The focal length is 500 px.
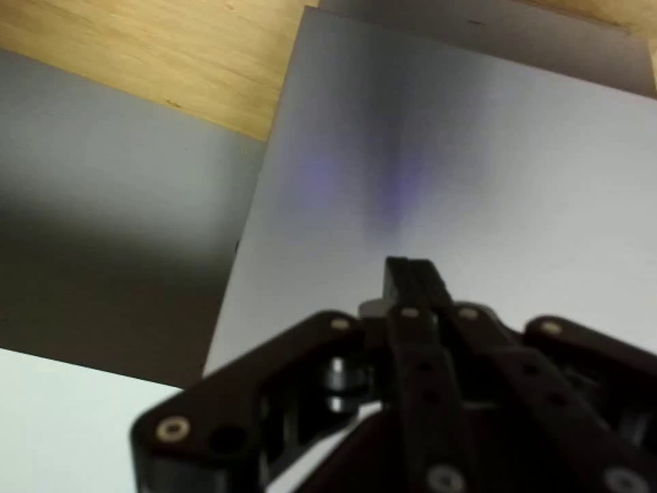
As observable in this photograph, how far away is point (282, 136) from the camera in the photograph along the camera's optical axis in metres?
0.371

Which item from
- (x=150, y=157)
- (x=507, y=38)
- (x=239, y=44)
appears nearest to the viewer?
(x=507, y=38)

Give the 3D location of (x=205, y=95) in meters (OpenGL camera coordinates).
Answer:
(-0.221, 0.272, -0.896)

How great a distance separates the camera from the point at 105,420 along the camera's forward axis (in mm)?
751

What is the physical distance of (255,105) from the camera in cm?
89.9

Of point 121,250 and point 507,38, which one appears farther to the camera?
point 121,250

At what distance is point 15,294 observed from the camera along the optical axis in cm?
82.7

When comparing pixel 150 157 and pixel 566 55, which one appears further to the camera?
pixel 150 157

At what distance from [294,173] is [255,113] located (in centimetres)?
60.5

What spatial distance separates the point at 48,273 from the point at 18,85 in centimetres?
40.8

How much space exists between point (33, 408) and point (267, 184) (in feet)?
2.040

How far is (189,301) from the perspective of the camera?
2.965ft

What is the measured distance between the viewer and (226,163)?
1.039m

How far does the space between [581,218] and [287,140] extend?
22.6 cm

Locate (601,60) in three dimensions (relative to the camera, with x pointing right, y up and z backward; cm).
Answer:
(30.9, 21.1, -58.5)

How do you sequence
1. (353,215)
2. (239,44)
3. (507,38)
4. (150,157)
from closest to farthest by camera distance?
(353,215), (507,38), (239,44), (150,157)

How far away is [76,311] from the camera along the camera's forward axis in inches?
33.22

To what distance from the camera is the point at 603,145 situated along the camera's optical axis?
40.9cm

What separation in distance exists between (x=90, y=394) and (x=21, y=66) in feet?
2.264

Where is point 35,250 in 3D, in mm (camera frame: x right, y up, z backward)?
(-515, -7, -865)

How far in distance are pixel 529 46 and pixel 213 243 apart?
2.071ft

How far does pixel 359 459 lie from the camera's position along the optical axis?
0.085 meters

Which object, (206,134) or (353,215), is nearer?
(353,215)
